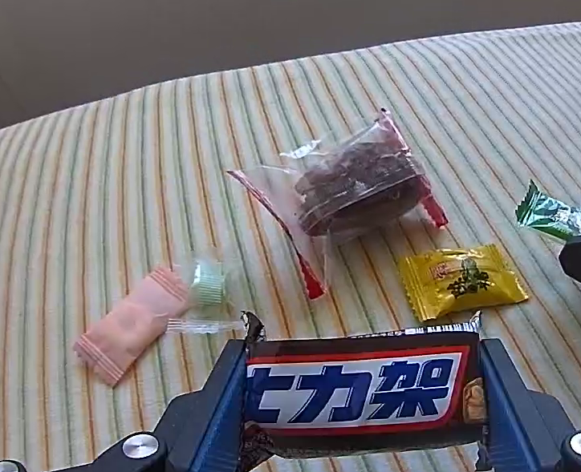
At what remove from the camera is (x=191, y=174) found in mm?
230

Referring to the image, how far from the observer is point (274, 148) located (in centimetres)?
23.9

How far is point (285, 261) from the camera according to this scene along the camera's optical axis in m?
0.194

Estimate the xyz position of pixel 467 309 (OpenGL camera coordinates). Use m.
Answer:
(0.064, -0.027, -0.171)

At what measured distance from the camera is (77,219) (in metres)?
0.215

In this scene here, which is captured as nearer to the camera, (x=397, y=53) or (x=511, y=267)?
(x=511, y=267)

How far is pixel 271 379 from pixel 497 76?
24.9 centimetres

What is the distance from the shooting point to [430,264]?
179 mm

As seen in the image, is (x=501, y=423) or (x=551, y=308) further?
(x=551, y=308)

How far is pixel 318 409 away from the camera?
0.103 meters

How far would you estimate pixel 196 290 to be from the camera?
18.4cm

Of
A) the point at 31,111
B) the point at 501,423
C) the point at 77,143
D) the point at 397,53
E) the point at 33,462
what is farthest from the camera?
the point at 31,111

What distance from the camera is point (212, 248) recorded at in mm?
200

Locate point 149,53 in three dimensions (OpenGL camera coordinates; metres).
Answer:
(-0.181, 0.223, -0.569)

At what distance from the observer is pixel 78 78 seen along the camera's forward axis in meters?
0.559

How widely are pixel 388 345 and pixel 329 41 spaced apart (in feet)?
1.943

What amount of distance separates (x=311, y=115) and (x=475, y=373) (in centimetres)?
18.3

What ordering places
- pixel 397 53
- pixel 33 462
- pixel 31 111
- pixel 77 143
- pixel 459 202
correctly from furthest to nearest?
pixel 31 111 > pixel 397 53 > pixel 77 143 > pixel 459 202 > pixel 33 462

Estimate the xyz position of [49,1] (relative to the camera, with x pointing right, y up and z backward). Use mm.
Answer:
(-293, 268, -484)

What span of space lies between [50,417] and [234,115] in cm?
17.5

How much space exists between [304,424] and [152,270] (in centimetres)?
11.2

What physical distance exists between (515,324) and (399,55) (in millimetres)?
197

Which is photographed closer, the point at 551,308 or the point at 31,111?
the point at 551,308
